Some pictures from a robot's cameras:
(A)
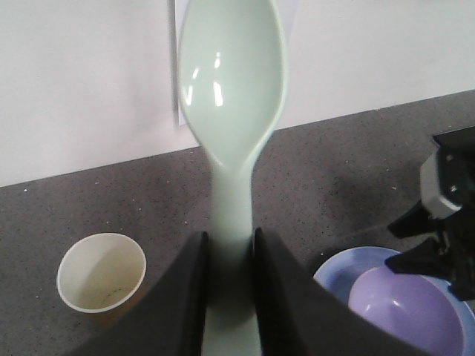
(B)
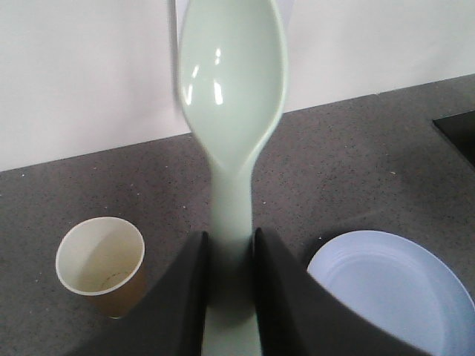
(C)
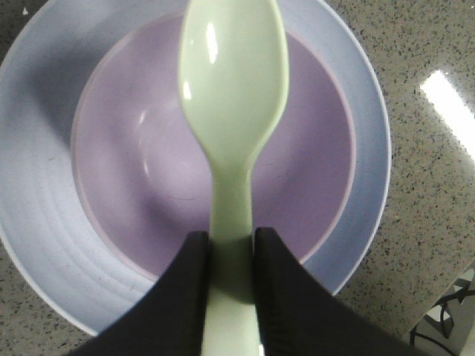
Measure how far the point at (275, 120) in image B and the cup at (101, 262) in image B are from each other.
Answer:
38.9 centimeters.
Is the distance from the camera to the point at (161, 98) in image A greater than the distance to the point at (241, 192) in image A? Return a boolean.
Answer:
True
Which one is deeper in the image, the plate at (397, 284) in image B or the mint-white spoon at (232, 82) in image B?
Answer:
The plate.
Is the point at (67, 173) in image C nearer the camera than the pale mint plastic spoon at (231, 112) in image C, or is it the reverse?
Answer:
The pale mint plastic spoon at (231, 112) in image C.
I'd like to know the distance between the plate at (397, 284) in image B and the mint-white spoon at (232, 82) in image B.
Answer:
47.1 centimeters.
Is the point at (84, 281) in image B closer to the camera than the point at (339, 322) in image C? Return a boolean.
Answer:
False
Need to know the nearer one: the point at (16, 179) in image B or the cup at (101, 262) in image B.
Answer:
The cup at (101, 262) in image B.
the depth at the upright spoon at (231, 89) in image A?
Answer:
12.6 centimeters.
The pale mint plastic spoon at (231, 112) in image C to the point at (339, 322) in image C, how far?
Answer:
7.5 centimeters.
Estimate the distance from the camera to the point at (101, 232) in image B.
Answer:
41.2 centimeters.
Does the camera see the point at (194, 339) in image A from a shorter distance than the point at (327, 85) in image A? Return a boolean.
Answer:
True
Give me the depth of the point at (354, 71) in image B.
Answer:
67.6 centimeters.
